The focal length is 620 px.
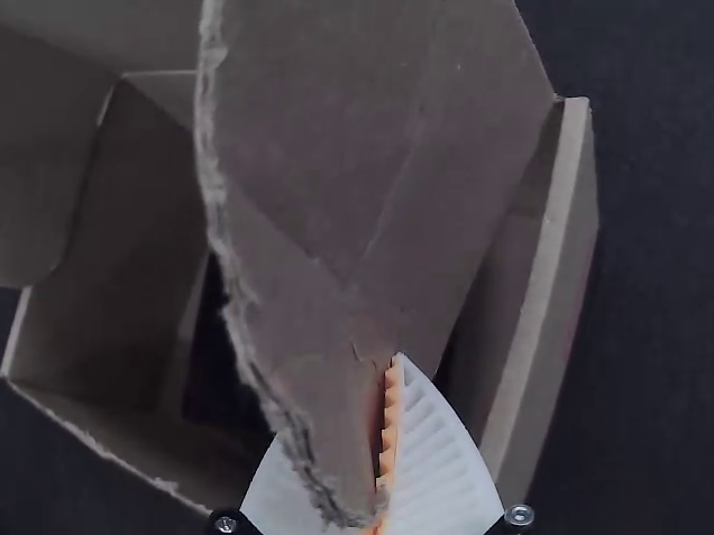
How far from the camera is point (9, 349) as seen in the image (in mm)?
193

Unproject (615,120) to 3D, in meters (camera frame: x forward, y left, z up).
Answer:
(0.233, -0.108, 0.063)

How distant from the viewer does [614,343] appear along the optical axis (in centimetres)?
20.5

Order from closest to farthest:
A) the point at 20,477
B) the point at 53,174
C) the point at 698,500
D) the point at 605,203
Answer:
the point at 698,500, the point at 53,174, the point at 605,203, the point at 20,477

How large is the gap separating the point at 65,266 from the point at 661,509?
236 millimetres

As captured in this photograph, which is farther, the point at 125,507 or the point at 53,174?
the point at 125,507

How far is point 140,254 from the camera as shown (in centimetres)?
24.5

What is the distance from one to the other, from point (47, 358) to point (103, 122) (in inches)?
3.67

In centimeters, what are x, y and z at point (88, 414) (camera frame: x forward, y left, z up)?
(20.8, 10.2, -5.5)

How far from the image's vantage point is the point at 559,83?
249 mm

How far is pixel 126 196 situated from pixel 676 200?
21.9 centimetres

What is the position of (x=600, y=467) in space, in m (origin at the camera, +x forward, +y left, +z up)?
(0.191, -0.085, -0.070)

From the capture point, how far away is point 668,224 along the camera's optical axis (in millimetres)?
210

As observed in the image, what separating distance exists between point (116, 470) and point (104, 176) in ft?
0.474

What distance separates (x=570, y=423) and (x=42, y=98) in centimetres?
22.3

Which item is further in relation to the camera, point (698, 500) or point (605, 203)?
point (605, 203)

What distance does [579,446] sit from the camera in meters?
0.197

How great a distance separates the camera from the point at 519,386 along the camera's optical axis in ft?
0.417

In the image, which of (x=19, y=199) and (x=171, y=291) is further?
(x=171, y=291)

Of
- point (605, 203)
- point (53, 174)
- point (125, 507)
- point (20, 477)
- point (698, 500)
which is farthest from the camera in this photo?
point (20, 477)

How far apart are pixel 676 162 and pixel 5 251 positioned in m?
0.258

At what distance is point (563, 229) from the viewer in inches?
5.27

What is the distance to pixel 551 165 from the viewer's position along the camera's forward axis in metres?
0.149
